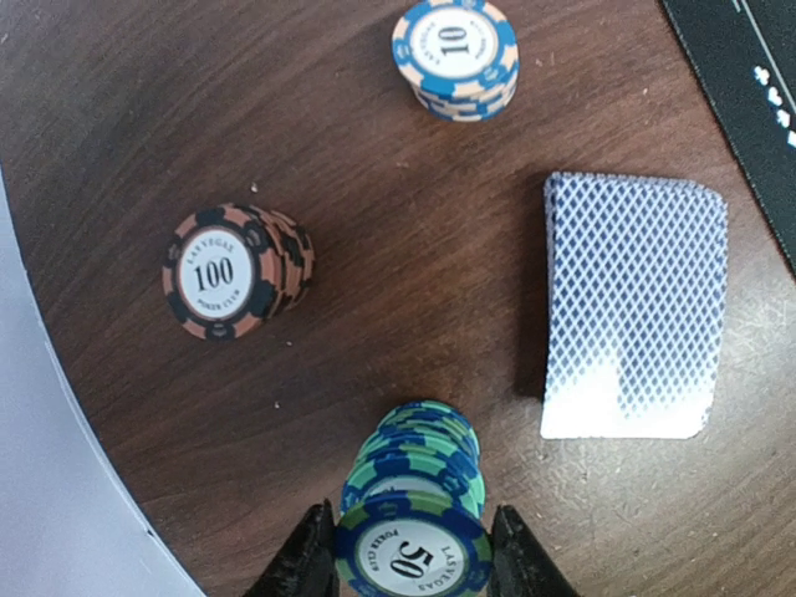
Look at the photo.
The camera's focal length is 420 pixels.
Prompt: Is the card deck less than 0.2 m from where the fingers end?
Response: Yes

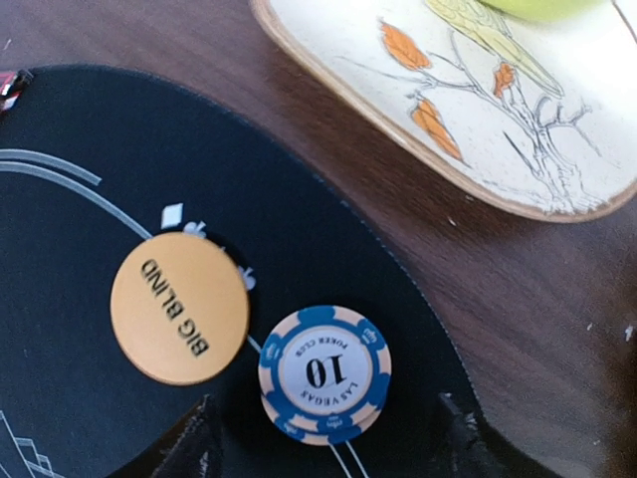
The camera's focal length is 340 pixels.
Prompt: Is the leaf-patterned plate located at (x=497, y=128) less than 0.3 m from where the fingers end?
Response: Yes

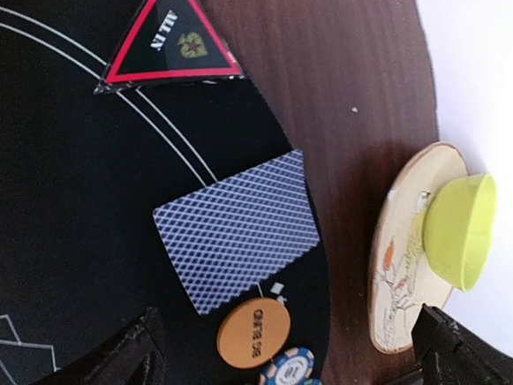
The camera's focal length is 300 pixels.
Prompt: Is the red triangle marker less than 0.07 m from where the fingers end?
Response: No

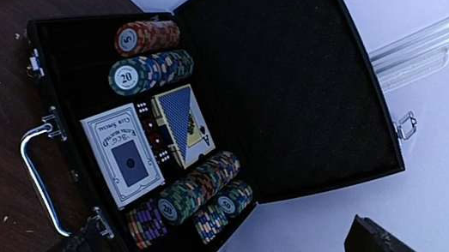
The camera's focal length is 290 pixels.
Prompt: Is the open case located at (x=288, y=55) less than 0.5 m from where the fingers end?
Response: Yes

